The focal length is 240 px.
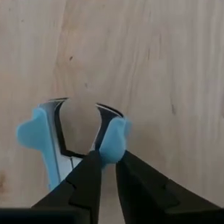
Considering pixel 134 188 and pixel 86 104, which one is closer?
pixel 134 188

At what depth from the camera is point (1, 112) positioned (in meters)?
0.141

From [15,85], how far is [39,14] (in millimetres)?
48

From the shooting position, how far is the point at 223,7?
13.4 centimetres

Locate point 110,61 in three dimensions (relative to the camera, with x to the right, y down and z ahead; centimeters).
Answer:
(-0.1, -2.9, 13.7)

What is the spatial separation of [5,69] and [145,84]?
0.088m

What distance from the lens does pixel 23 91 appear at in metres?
0.141

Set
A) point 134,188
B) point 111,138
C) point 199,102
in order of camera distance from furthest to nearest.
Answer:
point 199,102 > point 111,138 > point 134,188

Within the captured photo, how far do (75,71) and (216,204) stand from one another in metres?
0.104

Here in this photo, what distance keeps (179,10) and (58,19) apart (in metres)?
0.071

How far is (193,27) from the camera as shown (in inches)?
5.30

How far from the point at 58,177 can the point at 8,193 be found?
42mm

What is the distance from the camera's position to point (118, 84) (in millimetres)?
135

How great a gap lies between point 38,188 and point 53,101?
0.052m

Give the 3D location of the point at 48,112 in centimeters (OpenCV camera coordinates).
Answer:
(-3.4, 0.0, 12.1)

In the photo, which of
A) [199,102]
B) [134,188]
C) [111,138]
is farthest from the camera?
[199,102]

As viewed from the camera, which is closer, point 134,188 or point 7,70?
point 134,188

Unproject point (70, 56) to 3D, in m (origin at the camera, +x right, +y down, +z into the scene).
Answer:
(-0.025, -0.034, 0.140)

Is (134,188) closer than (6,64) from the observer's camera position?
Yes

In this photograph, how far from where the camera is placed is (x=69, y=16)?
0.469 feet

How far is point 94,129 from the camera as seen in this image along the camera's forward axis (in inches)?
5.27

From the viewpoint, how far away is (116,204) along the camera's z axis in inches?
5.05

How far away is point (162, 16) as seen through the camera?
137 mm
